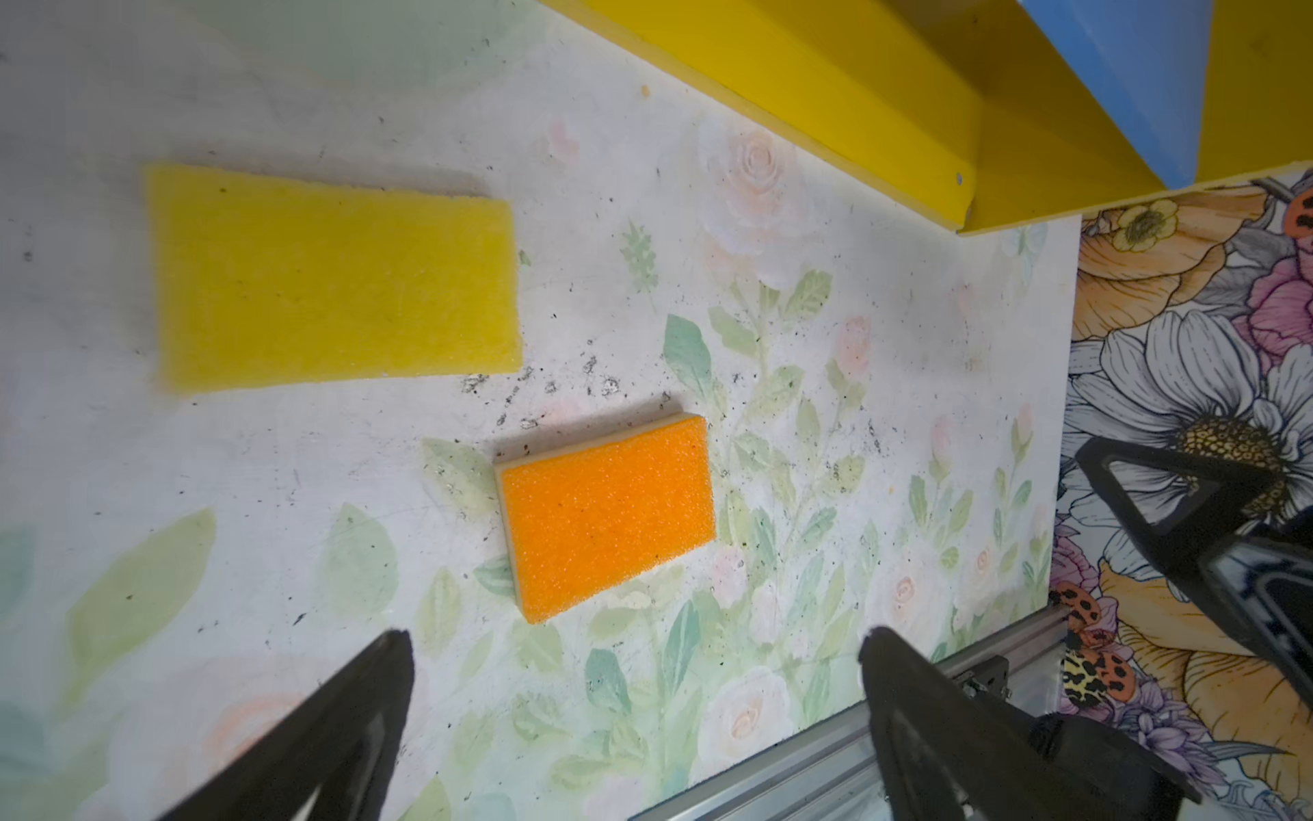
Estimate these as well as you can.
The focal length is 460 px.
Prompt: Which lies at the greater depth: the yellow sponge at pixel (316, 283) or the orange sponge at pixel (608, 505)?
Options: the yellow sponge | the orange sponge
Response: the orange sponge

